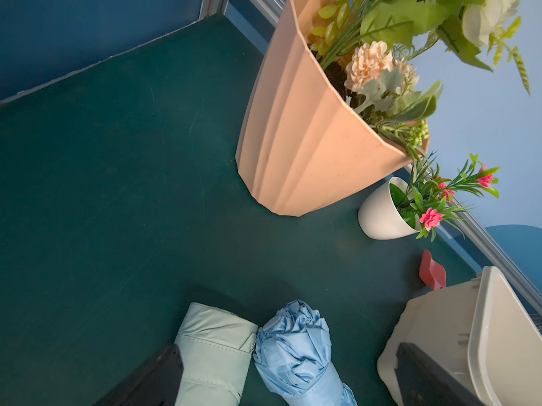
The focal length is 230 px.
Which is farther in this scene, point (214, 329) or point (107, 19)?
point (107, 19)

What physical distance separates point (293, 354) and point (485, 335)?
0.682 ft

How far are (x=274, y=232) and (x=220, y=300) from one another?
0.104 m

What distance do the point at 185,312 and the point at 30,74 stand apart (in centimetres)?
28.7

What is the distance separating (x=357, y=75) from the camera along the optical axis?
210mm

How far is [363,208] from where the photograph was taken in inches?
15.36

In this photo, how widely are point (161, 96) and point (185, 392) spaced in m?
0.302

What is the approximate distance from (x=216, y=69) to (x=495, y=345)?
587mm

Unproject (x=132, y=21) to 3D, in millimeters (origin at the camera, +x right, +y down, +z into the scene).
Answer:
(-183, -228, 335)

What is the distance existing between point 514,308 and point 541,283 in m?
0.452

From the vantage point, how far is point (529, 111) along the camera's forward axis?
0.362 m

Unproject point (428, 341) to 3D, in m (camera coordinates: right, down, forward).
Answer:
(0.203, 0.167, 0.268)

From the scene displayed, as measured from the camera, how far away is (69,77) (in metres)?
0.260

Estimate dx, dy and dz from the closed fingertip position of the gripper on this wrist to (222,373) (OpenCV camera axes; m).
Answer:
(-0.048, 0.081, 0.099)

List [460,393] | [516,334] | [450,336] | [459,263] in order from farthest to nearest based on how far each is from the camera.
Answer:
[459,263] > [516,334] > [450,336] > [460,393]

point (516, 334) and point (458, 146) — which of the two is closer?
point (516, 334)

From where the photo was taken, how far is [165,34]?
39.3 cm

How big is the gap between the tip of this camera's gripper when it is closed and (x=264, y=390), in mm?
185

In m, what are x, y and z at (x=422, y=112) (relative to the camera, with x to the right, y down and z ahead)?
(0.115, -0.063, 0.166)

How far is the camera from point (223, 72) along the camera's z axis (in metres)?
0.378

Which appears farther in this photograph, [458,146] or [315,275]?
[458,146]

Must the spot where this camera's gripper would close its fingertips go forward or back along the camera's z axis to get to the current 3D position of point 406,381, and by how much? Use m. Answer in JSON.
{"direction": "back", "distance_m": 0.018}

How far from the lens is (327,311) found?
296mm

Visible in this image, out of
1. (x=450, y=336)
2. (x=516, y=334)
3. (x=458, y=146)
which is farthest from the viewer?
(x=458, y=146)

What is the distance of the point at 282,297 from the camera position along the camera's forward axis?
0.274 meters

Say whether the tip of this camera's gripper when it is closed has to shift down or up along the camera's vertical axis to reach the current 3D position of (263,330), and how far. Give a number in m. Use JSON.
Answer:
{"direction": "down", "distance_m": 0.062}

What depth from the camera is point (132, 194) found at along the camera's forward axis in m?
0.243
